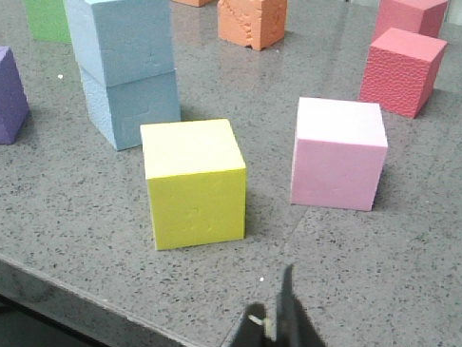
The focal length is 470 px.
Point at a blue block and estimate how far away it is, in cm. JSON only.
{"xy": [120, 29], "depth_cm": 33.8}
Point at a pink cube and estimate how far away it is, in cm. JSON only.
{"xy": [339, 142], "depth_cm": 32.0}
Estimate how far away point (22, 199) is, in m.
0.345
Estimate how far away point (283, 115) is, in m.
0.461
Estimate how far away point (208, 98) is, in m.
0.478
